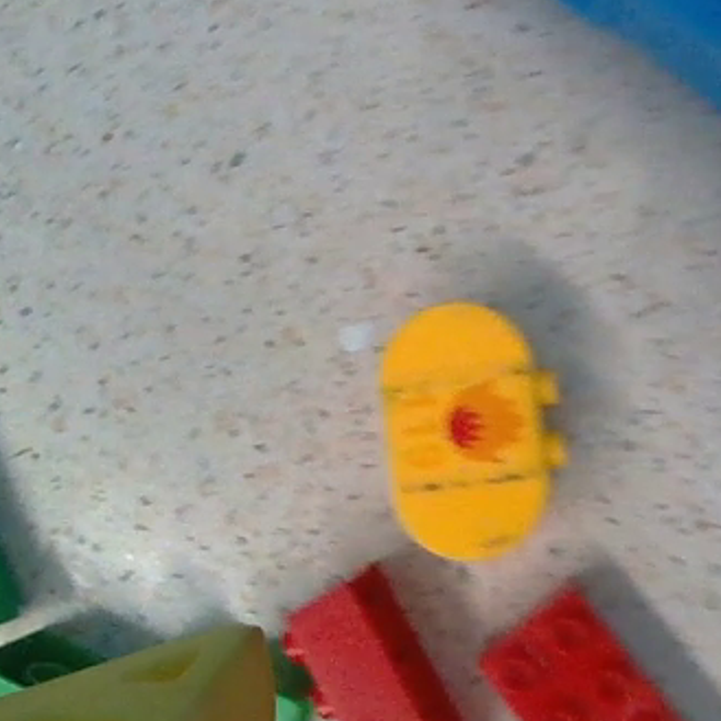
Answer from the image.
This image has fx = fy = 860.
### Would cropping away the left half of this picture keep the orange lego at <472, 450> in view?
Yes

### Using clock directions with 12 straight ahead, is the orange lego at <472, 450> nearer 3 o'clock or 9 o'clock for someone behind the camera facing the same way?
3 o'clock

